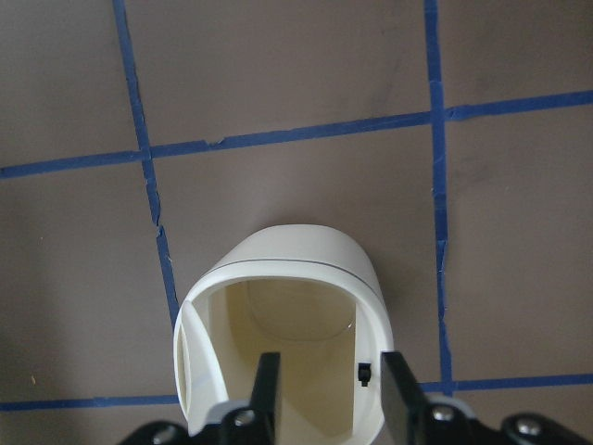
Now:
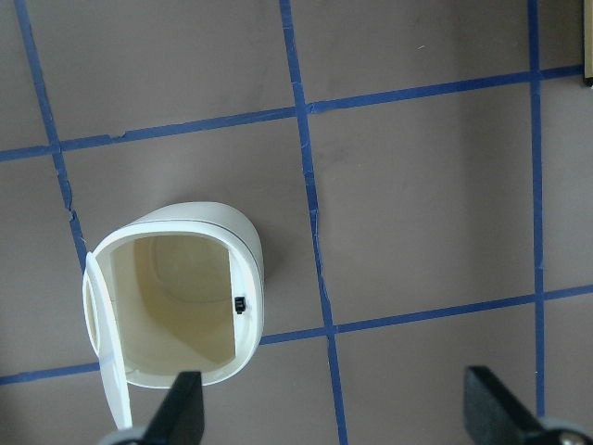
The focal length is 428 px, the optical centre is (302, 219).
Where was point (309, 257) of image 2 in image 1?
[430, 297]
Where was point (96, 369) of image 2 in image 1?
[175, 402]
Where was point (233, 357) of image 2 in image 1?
[350, 435]
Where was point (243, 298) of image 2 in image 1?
[369, 366]
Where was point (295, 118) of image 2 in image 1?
[429, 125]
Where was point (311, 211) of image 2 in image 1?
[439, 242]
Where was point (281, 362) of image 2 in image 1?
hidden
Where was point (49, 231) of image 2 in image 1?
[134, 246]
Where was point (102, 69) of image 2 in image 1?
[202, 63]
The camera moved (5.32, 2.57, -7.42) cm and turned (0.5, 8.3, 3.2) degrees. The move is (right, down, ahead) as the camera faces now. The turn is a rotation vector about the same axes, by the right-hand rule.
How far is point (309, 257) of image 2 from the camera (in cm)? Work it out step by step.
Match in image 1: (430, 297)
Lens distortion: small
With the camera's turn undone = (430, 297) rotated by (-0.5, -8.3, -3.2) degrees = (369, 293)
Disparity in x = 369 - 309 = 60 px
Pixels from centre = 369 - 302 = 67 px
Depth = (focal length · move right - pixels from centre · move ahead) / disparity = (428 · 5.32 - 67 · (-7.42)) / 60 = (2276.96 - (-497.14)) / 60 = 2774.1 / 60 = 46.2 cm
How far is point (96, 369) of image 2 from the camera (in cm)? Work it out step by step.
Match in image 1: (175, 402)
Lens distortion: small
With the camera's turn undone = (175, 402) rotated by (-0.5, -8.3, -3.2) degrees = (115, 426)
Disparity in y = 426 - 369 = 57 px
Pixels from centre = 426 - 219 = 207 px
Depth = (focal length · move down - pixels from centre · move ahead) / disparity = (428 · 2.57 - 207 · (-7.42)) / 57 = (1099.96 - (-1535.94)) / 57 = 2635.9 / 57 = 46.2 cm
